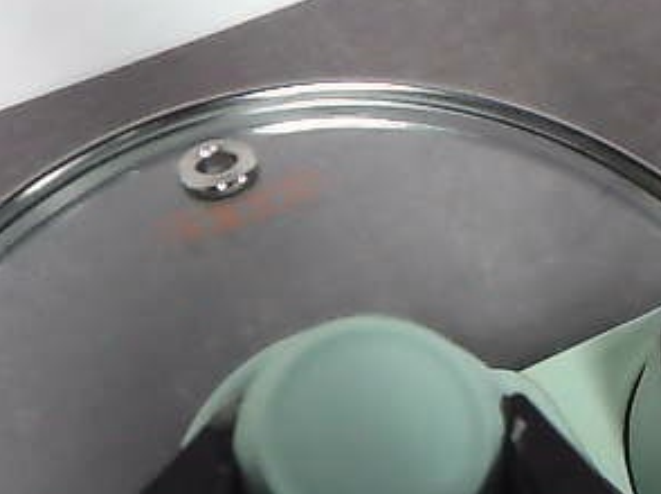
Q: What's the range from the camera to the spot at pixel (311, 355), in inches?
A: 4.4
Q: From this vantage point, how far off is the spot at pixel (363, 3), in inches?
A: 26.5
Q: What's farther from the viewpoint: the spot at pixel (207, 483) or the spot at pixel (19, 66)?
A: spot at pixel (19, 66)
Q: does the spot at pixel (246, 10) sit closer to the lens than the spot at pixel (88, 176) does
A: no
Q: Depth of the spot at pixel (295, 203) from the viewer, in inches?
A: 6.9
